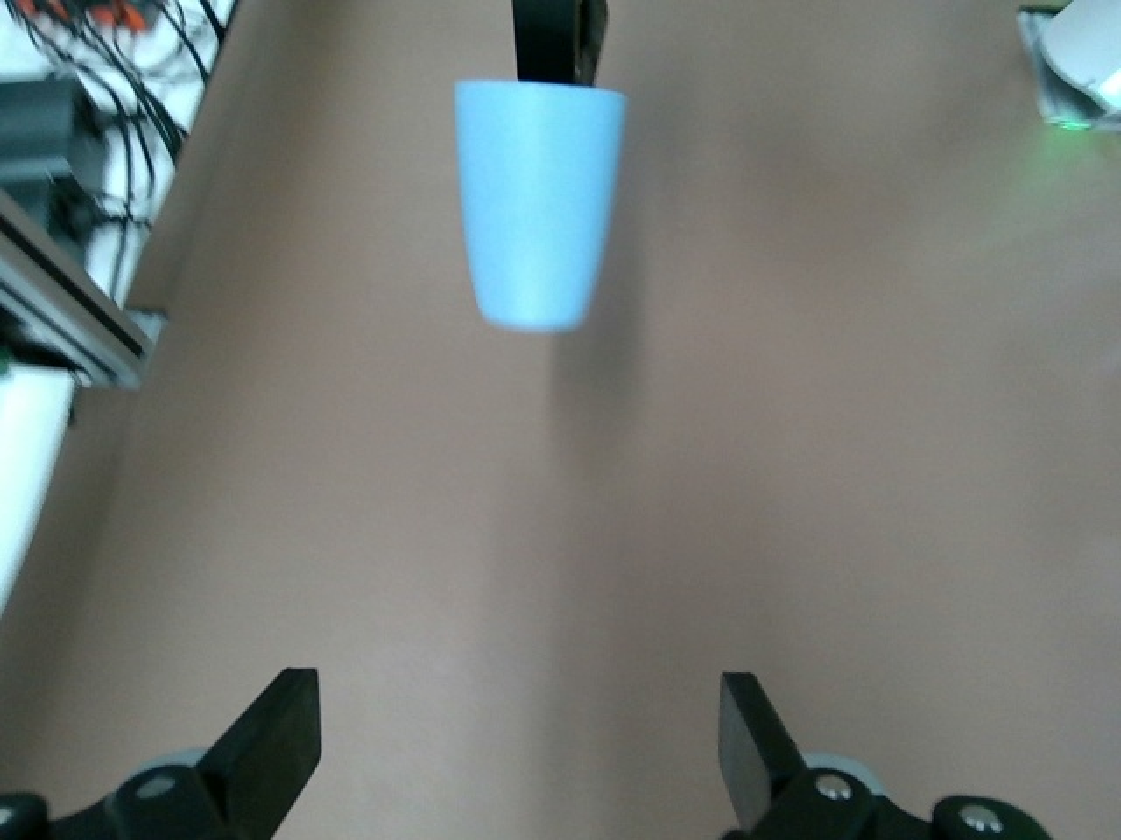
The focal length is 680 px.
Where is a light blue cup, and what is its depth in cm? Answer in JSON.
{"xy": [538, 144], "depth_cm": 23.0}
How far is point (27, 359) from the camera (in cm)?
56.1
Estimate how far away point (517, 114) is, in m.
0.23
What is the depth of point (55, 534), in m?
0.51
